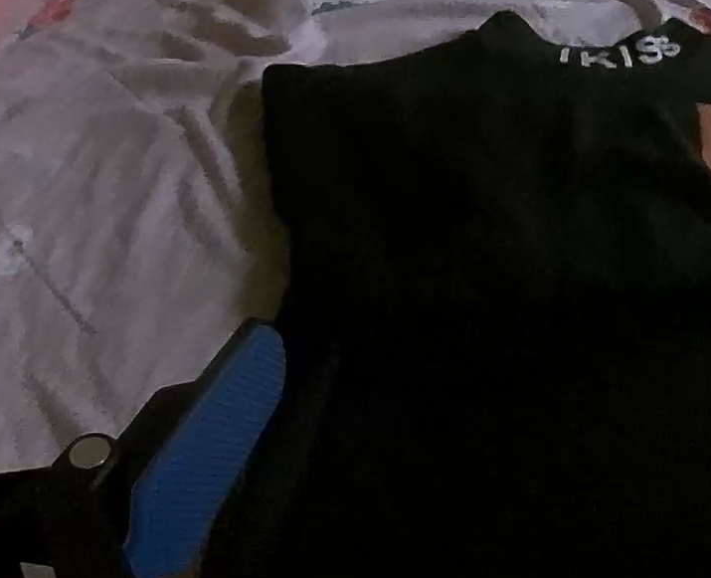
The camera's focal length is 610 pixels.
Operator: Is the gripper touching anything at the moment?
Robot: Its jaw seems to be resting against or just over the edge of a black piece of fabric that looks like a garment.
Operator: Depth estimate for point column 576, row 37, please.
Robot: Point column 576, row 37 has a depth from the camera of 0.369m.
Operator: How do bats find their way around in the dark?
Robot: Many bats use echolocation, making high-pitched calls and listening for the echoes.
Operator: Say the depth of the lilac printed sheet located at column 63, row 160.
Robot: The camera depth at the lilac printed sheet located at column 63, row 160 is 0.337m.
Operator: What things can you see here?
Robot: Black garment, patterned bedsheet, part of the gripper
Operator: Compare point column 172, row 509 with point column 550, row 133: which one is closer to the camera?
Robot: Checking point column 172, row 509 against point column 550, row 133, the one with less depth is point column 172, row 509.
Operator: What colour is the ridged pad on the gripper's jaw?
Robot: Blue
